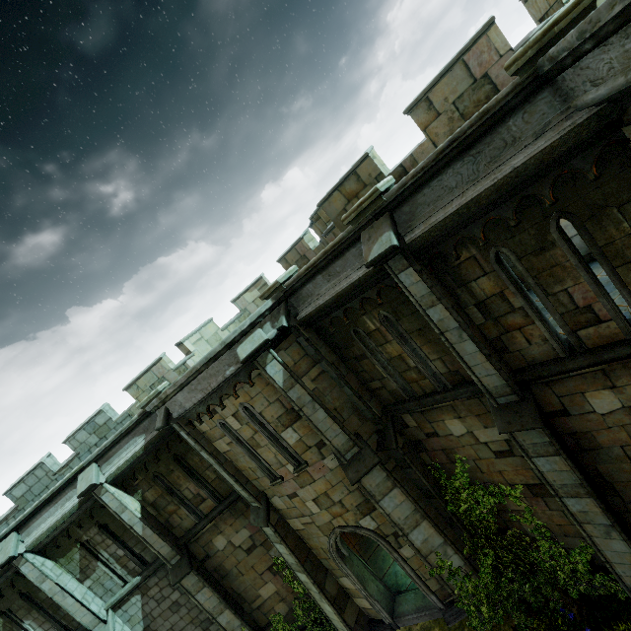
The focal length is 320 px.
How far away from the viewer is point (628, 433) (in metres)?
5.98

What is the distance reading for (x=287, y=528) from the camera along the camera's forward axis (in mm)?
10156

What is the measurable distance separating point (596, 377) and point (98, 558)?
16.4 metres

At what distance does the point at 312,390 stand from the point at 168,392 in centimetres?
397

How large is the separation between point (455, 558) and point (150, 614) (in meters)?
11.4

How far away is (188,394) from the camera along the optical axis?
8.73m

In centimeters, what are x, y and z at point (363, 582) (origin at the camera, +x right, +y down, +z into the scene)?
(151, 843, 998)

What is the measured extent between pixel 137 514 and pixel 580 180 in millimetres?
14977

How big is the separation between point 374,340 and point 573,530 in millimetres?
6615

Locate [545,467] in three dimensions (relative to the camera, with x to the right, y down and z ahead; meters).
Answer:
(4.84, 3.20, 6.64)

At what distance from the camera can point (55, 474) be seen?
14.6m

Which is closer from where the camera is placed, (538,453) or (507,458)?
(538,453)

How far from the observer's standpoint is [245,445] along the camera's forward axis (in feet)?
30.9

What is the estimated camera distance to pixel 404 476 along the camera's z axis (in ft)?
30.0

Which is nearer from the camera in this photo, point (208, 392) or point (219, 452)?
point (208, 392)

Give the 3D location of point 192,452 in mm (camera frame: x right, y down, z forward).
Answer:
(-4489, 4994, 11539)

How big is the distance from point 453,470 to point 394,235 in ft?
23.1

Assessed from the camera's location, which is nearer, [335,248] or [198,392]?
[335,248]

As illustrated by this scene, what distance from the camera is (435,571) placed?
27.7ft

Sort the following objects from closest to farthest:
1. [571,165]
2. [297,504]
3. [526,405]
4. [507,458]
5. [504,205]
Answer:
[571,165], [504,205], [526,405], [507,458], [297,504]

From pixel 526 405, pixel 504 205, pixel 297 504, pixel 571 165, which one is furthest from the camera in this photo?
pixel 297 504

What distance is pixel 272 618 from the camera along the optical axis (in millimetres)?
11445

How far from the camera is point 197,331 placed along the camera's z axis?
1600cm
